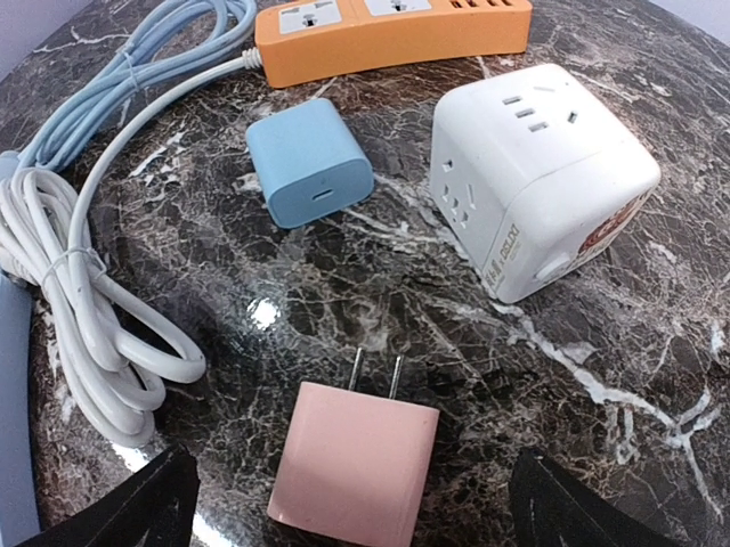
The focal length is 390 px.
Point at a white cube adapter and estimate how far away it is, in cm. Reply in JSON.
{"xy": [541, 176], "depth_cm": 9.2}
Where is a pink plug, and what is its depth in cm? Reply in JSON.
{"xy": [354, 467], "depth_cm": 9.6}
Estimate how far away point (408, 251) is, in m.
0.15
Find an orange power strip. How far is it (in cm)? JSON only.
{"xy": [323, 39], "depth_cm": 17.8}
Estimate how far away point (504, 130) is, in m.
0.10
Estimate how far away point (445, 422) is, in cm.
12.3
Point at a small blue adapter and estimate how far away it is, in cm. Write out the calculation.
Location: (313, 168)
Opposite edges: (260, 181), (357, 142)
Apparent size = √((357 - 260)² + (181 - 142)²) = 105 px
Real size ≈ 4.0 cm
Distance from the camera = focal length × real size / apparent size = 390 × 4.0 / 105 = 14.9 cm
